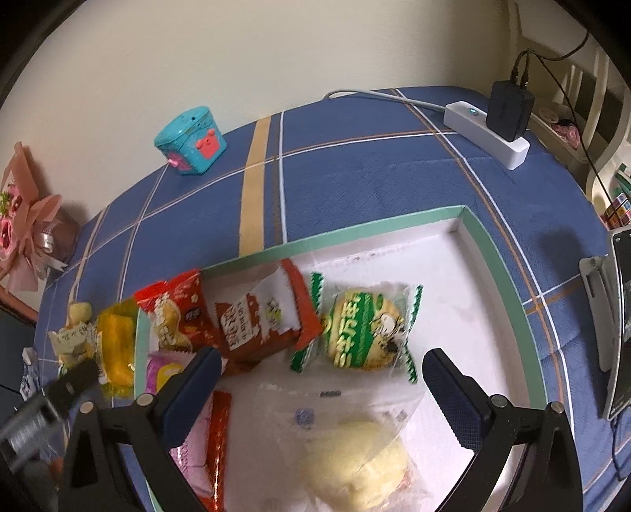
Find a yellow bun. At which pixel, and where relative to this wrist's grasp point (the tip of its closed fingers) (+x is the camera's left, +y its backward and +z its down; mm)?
(355,453), offset (-17, 35, 50)

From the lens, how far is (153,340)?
7.21 inches

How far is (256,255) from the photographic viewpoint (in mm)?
175

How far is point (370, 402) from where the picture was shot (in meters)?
0.135

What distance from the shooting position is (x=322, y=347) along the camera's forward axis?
0.144 metres

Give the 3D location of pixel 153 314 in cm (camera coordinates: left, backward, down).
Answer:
(12.6, -15.1, 2.9)

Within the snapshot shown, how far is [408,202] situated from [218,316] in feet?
0.606

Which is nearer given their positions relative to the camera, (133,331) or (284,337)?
(284,337)

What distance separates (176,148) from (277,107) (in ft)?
0.607

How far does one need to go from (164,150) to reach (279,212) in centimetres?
22.4

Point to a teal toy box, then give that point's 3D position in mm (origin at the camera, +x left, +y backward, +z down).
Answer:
[189,138], at (174, -253, -187)

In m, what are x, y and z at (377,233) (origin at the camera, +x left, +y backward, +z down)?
(-0.042, -0.169, -0.031)

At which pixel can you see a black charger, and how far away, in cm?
(493, 126), 18.1 cm

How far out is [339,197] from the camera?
21.5 cm

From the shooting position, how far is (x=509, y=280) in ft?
0.396

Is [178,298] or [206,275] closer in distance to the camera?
[178,298]

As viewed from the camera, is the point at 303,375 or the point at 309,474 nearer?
the point at 309,474

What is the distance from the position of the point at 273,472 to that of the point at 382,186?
0.831 ft

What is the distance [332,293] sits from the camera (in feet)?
0.575

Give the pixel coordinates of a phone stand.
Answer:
(607, 335)

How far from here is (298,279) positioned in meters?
0.142
